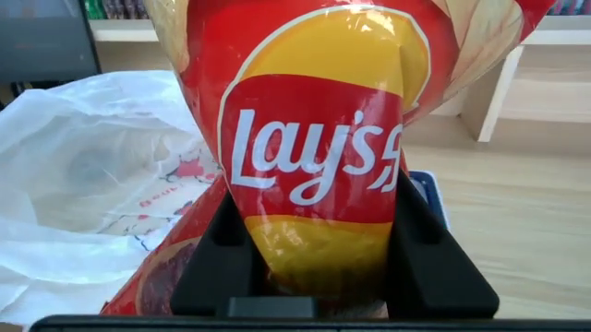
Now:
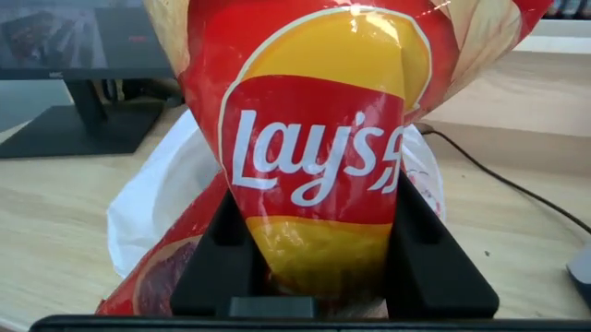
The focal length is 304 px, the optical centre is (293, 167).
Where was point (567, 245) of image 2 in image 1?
hidden
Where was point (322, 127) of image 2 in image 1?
moved
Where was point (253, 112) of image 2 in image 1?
moved
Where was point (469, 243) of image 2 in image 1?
hidden
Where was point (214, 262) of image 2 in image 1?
on the gripper
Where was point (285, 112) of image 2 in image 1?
moved
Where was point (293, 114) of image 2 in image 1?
moved
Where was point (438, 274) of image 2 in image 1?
on the gripper
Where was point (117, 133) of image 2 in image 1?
hidden
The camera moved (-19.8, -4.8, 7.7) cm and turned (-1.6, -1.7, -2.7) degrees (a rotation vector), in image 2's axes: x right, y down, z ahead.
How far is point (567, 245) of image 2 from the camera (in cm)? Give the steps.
Match in image 1: hidden, so can't triangulate
Estimated depth ≈ 32.5 cm
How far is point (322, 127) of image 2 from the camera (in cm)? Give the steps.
Match in image 1: it moved, so can't triangulate
Estimated depth ≈ 6.5 cm
